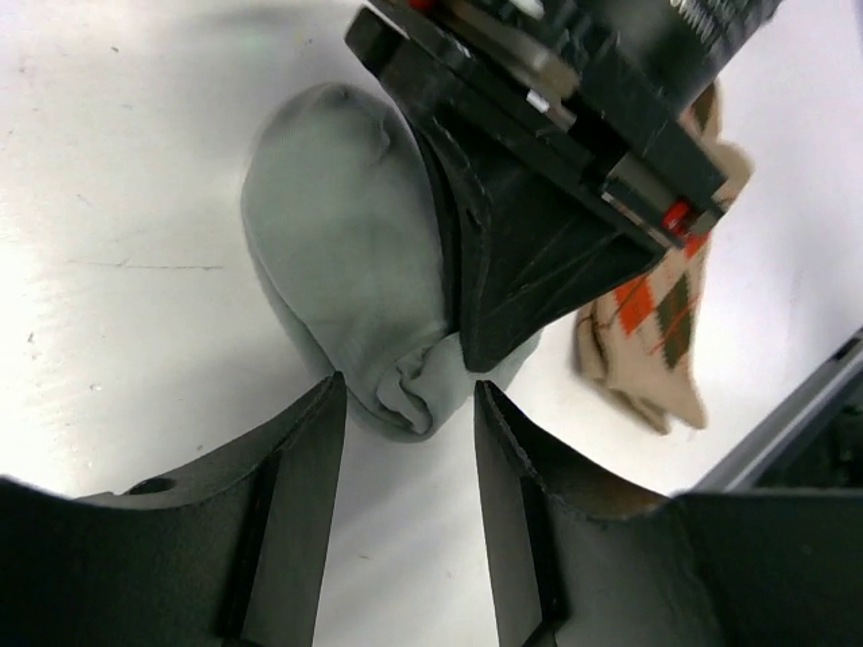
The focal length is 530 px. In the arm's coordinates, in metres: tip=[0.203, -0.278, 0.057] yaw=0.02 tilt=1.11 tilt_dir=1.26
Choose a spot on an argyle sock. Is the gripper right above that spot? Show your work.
Argyle sock: at (637, 330)
Where the gripper would land: (352, 390)
Gap right in the image: about 0.151 m
Gap up in the image: about 0.031 m
Image right, in the arm's axes = (cos(yaw), sin(yaw)) = (cos(0.02), sin(0.02)) = (1.000, 0.020)
Image up, in the arm's axes = (-sin(yaw), cos(yaw)) = (-0.020, 1.000)
Move = gap right * image right + gap up * image up = 0.151 * (1.000, 0.020) + 0.031 * (-0.020, 1.000) = (0.150, 0.034) m
New position = tip + move = (0.203, -0.278) + (0.150, 0.034) = (0.353, -0.244) m
Distance to move = sqrt(0.150^2 + 0.034^2) = 0.154 m
Lined up (within 0.02 m)? 0.154 >= 0.02, so no
